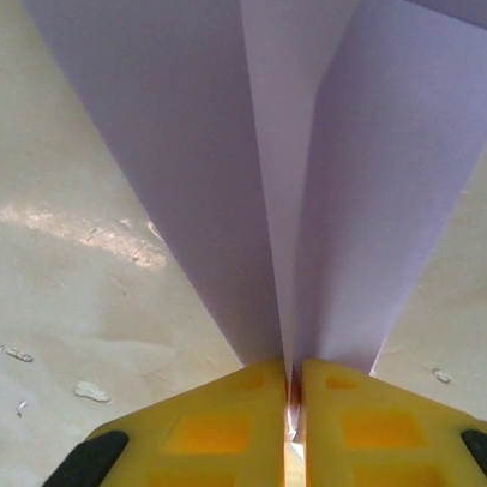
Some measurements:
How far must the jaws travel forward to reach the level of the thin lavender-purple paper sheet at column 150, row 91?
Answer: 11 mm
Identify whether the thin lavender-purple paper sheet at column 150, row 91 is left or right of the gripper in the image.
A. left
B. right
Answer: A
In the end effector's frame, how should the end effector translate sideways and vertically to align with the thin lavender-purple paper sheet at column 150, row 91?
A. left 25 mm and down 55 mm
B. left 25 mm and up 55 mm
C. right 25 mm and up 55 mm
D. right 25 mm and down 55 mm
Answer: B
